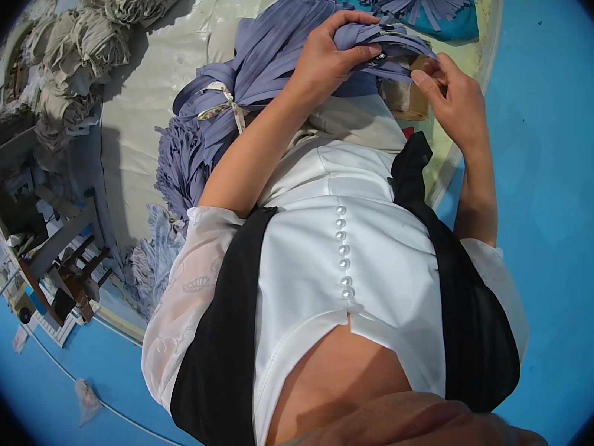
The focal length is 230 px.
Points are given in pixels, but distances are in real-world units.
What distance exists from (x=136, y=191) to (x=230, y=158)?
3.454 ft

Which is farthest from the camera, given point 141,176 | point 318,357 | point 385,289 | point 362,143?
point 141,176

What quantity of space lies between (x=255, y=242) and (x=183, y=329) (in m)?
0.116

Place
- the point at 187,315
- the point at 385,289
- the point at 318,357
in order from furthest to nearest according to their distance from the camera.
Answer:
the point at 187,315 → the point at 385,289 → the point at 318,357

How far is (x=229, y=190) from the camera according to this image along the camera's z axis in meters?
0.288

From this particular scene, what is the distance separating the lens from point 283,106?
24.1cm

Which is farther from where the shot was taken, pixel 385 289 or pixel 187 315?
pixel 187 315

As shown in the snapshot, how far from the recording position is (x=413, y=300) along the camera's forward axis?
6.43 inches

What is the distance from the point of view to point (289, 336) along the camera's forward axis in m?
0.154

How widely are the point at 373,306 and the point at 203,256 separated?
19.7cm

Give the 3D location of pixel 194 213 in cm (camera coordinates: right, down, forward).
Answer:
(-14.2, -1.2, 29.2)

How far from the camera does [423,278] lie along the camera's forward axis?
167 mm

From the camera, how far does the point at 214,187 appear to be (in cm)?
29.3

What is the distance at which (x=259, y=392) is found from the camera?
13.6cm

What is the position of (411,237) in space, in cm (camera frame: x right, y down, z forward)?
(11.1, 1.5, 20.2)

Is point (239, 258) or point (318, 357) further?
point (239, 258)

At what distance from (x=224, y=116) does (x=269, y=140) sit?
0.110 metres

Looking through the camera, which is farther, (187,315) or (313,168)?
(313,168)

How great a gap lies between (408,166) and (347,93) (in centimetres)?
15.2

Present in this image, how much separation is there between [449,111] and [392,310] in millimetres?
221

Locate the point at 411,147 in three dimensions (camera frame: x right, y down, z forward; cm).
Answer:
(20.7, -13.6, 35.9)

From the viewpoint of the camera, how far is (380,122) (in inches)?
13.42

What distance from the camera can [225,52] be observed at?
0.938 ft
